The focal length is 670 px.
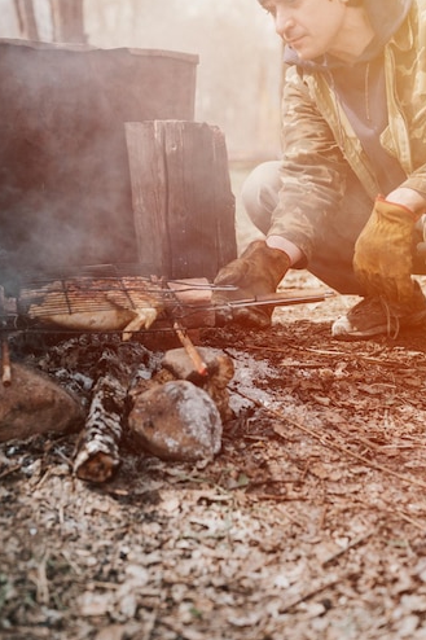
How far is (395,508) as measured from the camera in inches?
77.8

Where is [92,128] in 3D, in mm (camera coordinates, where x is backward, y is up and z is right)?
(-3863, 1123, -708)

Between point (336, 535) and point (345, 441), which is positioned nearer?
point (336, 535)

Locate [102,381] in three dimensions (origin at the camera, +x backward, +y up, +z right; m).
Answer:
(-2.41, -0.22, -0.40)

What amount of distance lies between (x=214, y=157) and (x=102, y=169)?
84 centimetres

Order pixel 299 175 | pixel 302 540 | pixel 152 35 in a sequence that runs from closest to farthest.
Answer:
pixel 302 540 → pixel 299 175 → pixel 152 35

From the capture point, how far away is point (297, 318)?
4.02 m

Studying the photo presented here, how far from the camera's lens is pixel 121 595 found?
1615 millimetres

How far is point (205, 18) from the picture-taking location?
4317cm

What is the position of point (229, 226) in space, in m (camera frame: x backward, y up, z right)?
(-3.50, 0.50, 0.09)

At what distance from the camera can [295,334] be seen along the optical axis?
11.7 ft

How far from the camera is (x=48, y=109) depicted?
376 cm

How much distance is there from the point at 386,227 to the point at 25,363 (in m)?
1.58

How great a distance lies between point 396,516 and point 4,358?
1328 mm

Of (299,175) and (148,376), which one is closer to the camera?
(148,376)

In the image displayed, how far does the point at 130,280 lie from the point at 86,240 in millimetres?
1091

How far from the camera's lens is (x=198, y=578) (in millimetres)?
1685

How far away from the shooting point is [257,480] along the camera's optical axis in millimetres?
2098

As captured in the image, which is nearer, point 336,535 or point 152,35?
point 336,535

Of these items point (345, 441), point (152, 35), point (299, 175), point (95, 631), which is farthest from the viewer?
point (152, 35)

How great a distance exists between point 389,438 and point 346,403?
301 mm

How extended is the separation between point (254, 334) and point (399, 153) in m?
1.13

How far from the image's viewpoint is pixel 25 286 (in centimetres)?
283
